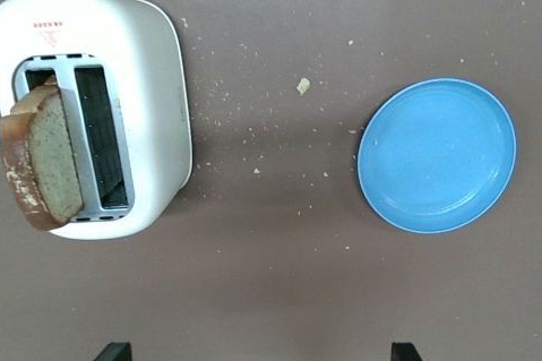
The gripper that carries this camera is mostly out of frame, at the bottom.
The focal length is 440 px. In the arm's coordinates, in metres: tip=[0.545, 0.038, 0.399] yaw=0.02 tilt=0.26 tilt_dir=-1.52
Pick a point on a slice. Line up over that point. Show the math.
Slice: pixel (36, 153)
Going straight down, the gripper lands at: (279, 125)
Offset right in the picture ≈ -0.179 m
Offset up in the picture ≈ 0.030 m, ignoring height (the point only appears below the landing spot because of the viewpoint)
Picture right, in the arm's axes = (cos(yaw), sin(yaw)) = (cos(0.02), sin(0.02)) = (1.000, 0.020)
Picture up, in the arm's axes = (-sin(yaw), cos(yaw)) = (-0.020, 1.000)
Move = offset right * picture right + offset up * picture up = -0.179 * (1.000, 0.020) + 0.030 * (-0.020, 1.000) = (-0.180, 0.026) m
New position = tip + move = (0.545, 0.038) + (-0.180, 0.026) = (0.365, 0.064) m
Length of the move = sqrt((-0.180)^2 + 0.026^2) = 0.182 m
Lined up to begin with (within 0.02 m)? 0.182 >= 0.02, so no
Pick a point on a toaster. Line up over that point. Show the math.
Toaster: pixel (108, 44)
Going straight down, the gripper lands at: (279, 125)
Offset right in the picture ≈ -0.137 m
Offset up in the picture ≈ 0.105 m
Picture right, in the arm's axes = (cos(yaw), sin(yaw)) = (cos(0.02), sin(0.02)) = (1.000, 0.020)
Picture up, in the arm's axes = (-sin(yaw), cos(yaw)) = (-0.020, 1.000)
Move = offset right * picture right + offset up * picture up = -0.137 * (1.000, 0.020) + 0.105 * (-0.020, 1.000) = (-0.139, 0.102) m
New position = tip + move = (0.545, 0.038) + (-0.139, 0.102) = (0.406, 0.140) m
Length of the move = sqrt((-0.139)^2 + 0.102^2) = 0.172 m
Lined up to begin with (within 0.02 m)? 0.172 >= 0.02, so no
